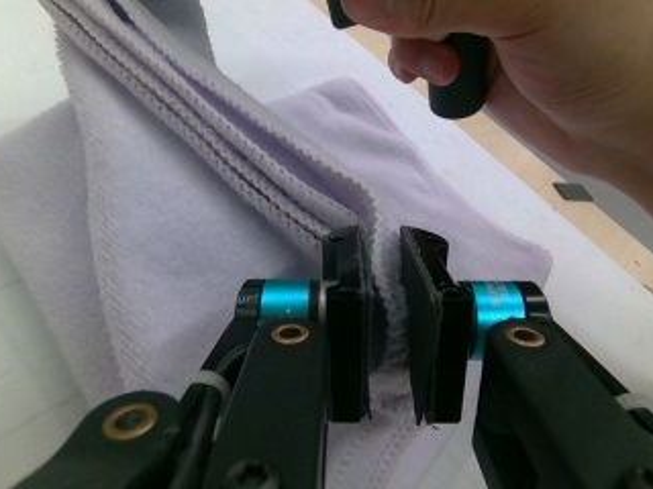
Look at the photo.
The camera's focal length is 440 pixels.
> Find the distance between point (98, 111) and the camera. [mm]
~119 millimetres
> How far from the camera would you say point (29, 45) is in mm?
~236 millimetres
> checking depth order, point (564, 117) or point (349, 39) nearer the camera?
Point (564, 117)
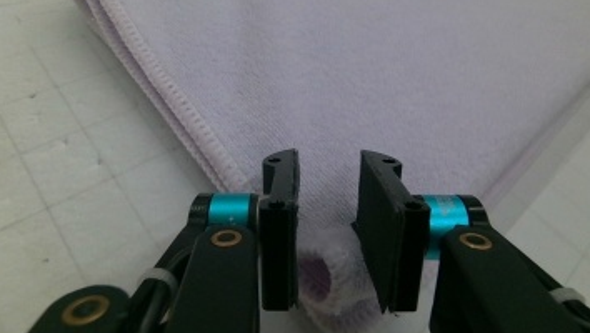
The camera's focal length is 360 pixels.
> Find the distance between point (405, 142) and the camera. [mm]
~135 millimetres
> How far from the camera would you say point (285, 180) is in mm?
~80 millimetres
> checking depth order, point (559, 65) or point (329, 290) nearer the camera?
Point (329, 290)
